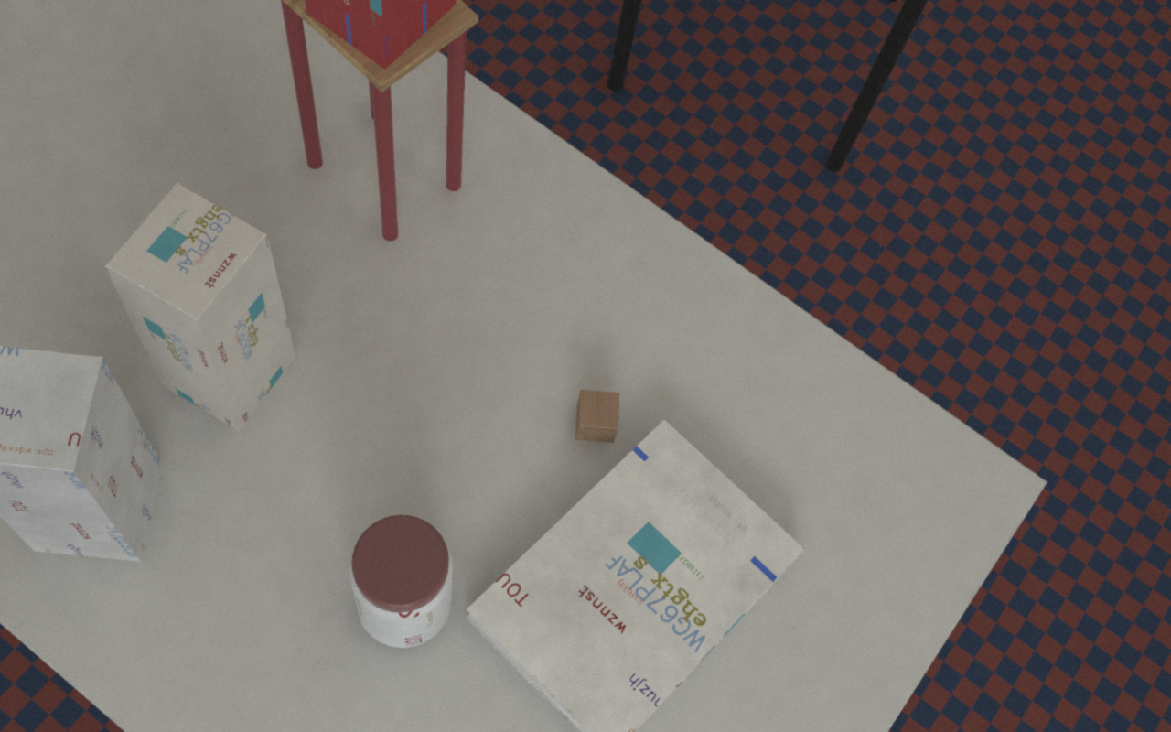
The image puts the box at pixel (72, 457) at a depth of 0.761 m.
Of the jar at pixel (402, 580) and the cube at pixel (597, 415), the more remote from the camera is the cube.
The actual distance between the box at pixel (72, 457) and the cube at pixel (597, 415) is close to 0.378 m.
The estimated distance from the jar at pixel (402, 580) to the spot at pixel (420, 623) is 0.048 m.
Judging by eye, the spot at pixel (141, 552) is 0.929 m from the camera.
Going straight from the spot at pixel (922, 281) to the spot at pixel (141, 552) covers 1.441 m.
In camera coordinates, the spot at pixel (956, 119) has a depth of 2.203 m.
